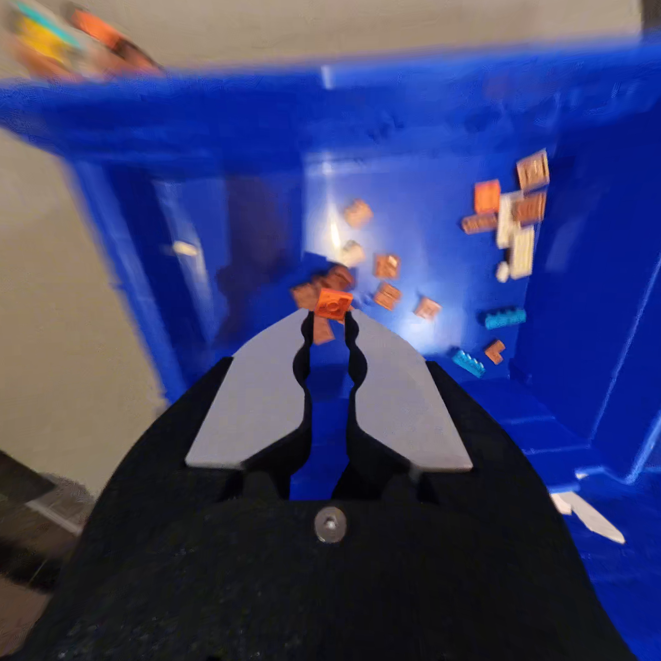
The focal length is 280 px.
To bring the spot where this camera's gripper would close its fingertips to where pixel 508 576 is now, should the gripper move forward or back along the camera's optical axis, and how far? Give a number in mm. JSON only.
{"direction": "back", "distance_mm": 100}

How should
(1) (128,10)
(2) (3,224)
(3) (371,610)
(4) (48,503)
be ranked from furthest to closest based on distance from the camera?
(4) (48,503) > (2) (3,224) > (1) (128,10) > (3) (371,610)

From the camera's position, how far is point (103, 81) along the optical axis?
7.9 centimetres

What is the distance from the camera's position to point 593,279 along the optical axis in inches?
6.91

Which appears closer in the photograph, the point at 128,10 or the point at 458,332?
the point at 128,10

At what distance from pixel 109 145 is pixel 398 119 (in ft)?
0.396

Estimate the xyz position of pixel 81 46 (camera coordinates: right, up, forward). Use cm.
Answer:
(-10.6, 12.1, 11.8)

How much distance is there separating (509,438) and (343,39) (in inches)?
8.46

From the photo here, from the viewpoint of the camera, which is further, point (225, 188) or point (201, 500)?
point (225, 188)

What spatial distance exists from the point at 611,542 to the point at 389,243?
57.5cm

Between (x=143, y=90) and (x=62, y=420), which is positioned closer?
(x=143, y=90)

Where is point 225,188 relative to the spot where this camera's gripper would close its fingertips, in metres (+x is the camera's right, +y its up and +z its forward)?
(-0.068, 0.084, 0.036)

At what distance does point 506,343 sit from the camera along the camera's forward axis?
24.6cm

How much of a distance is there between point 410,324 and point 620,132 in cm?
15.9

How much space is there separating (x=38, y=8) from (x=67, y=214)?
0.100 m

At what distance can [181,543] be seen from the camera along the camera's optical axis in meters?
0.047

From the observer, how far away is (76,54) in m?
0.119

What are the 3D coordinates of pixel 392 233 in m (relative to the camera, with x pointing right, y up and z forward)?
(0.045, 0.070, 0.200)

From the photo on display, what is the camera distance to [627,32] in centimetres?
16.6

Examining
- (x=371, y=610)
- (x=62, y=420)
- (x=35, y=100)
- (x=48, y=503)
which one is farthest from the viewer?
(x=48, y=503)

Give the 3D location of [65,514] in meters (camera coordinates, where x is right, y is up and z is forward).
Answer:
(-1.261, -0.875, 1.318)

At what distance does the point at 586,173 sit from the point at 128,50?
10.09 inches

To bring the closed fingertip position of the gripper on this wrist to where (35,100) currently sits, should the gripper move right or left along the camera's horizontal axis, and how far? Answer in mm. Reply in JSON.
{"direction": "left", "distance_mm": 85}

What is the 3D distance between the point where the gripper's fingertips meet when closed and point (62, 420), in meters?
0.269

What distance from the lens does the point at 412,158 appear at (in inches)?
7.15

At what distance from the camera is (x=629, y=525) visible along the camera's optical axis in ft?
1.424

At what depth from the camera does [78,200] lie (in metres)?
0.179
